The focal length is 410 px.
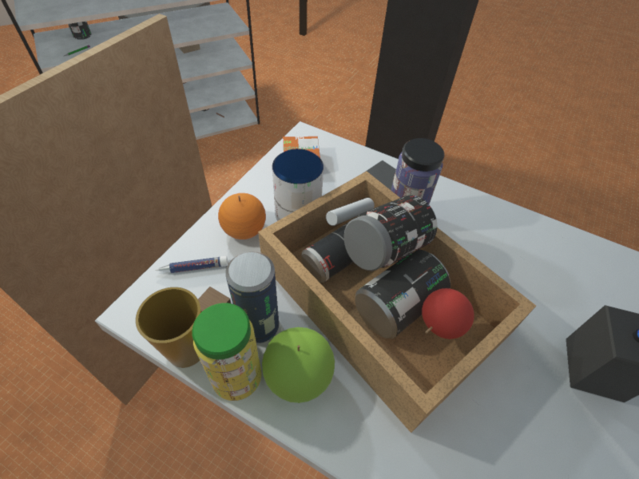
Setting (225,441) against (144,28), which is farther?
(225,441)

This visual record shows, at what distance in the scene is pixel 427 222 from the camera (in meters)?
0.527

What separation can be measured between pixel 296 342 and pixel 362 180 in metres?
0.280

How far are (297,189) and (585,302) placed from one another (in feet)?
1.451

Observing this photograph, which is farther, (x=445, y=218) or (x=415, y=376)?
(x=445, y=218)

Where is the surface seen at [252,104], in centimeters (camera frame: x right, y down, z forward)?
(-38.1, -77.4, 237.2)

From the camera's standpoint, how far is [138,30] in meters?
0.799

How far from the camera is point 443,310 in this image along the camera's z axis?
47.4cm

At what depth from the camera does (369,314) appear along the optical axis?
52.9 cm

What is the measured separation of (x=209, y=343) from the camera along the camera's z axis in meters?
0.392

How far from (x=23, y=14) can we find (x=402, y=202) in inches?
69.16

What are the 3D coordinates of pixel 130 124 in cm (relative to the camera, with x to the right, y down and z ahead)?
(-39.8, -24.2, 87.5)

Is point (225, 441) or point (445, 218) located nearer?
point (445, 218)

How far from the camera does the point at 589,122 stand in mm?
2386

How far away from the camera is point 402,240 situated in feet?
1.620

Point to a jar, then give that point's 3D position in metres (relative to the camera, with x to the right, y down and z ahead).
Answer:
(418,169), at (0.134, -0.094, 0.561)

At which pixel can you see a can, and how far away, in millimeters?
(400, 293), 504 millimeters

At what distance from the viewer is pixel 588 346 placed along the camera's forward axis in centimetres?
49.7

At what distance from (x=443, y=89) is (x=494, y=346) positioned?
1.418m

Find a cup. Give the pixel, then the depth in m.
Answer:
[169,323], 0.512 m
